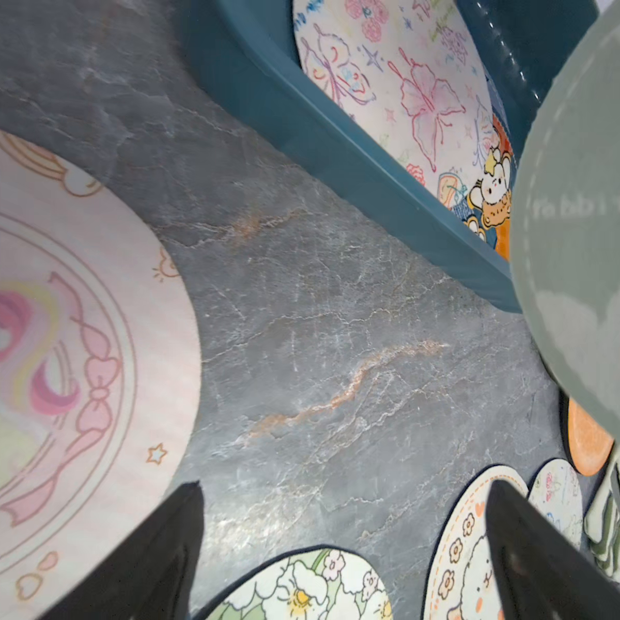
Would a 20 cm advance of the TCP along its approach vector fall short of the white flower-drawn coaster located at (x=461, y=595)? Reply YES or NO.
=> NO
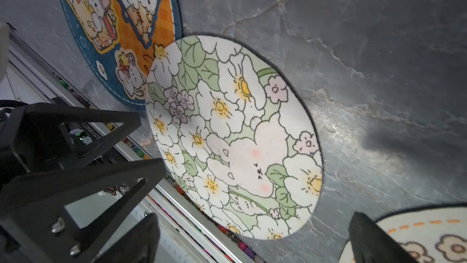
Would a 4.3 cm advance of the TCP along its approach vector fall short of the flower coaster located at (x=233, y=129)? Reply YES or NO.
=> YES
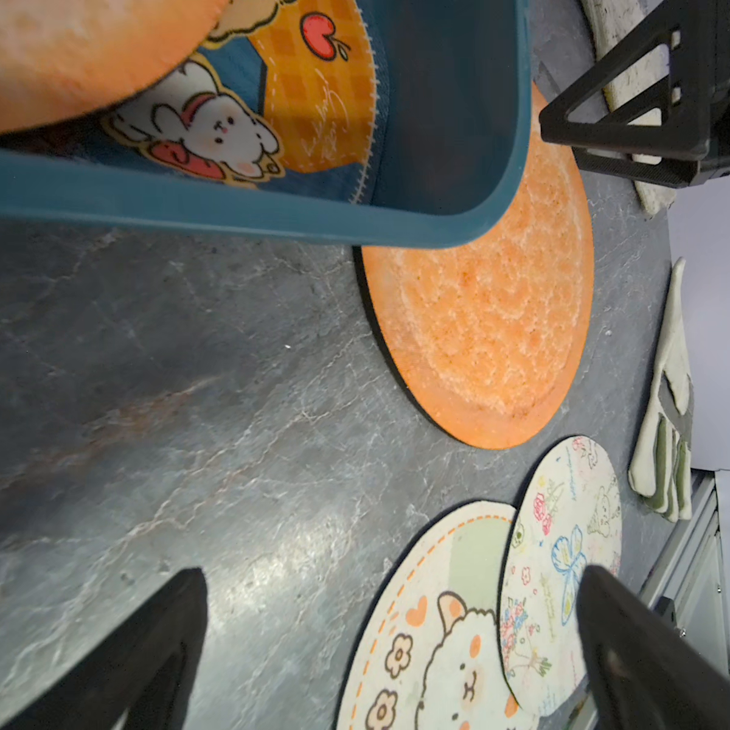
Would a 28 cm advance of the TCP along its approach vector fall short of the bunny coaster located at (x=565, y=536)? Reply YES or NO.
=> NO
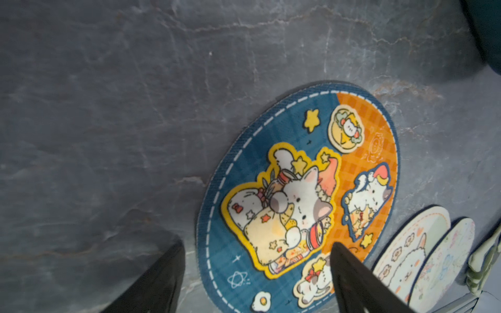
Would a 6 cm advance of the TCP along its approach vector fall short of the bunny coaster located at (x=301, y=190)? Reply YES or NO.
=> NO
